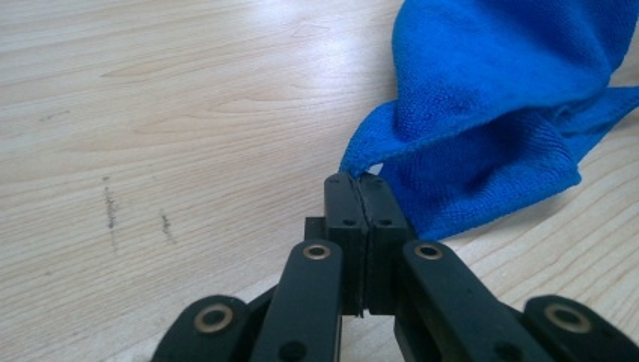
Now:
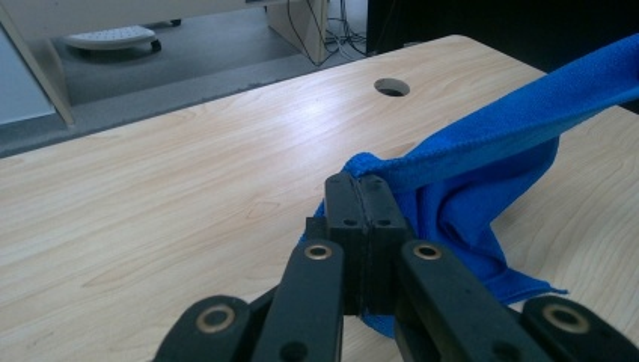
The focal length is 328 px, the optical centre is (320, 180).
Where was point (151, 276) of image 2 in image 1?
[181, 75]
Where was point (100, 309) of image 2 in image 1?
[122, 97]
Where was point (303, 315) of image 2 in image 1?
on the gripper
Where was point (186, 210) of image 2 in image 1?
[220, 24]
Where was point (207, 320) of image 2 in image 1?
on the gripper
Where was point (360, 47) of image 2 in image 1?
out of view
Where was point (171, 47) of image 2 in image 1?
out of view
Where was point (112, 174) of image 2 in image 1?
out of view
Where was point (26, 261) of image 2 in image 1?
[36, 49]
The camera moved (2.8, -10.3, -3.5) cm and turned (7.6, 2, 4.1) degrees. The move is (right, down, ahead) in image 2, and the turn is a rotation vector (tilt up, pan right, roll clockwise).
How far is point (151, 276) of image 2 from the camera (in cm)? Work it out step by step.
Match in image 1: (181, 75)
Lens distortion: small
Without the rotation = (181, 75) rotated by (-7.6, -2, -4.1) degrees = (166, 130)
Shift in y = 130 - 276 = -146 px
Pixels from centre = 130 - 180 = -50 px
Depth = (focal length * move down - pixels from centre * move ahead) / shift = (328 * (-10.3) - (-50) * (-3.5)) / (-146) = (-3378.4 - 175) / (-146) = -3553.4 / (-146) = 24.3 cm
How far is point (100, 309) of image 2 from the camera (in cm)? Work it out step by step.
Match in image 1: (122, 97)
Lens distortion: small
Without the rotation = (122, 97) rotated by (-7.6, -2, -4.1) degrees = (107, 155)
Shift in y = 155 - 309 = -154 px
Pixels from centre = 155 - 180 = -25 px
Depth = (focal length * move down - pixels from centre * move ahead) / shift = (328 * (-10.3) - (-25) * (-3.5)) / (-154) = (-3378.4 - 87.5) / (-154) = -3465.9 / (-154) = 22.5 cm
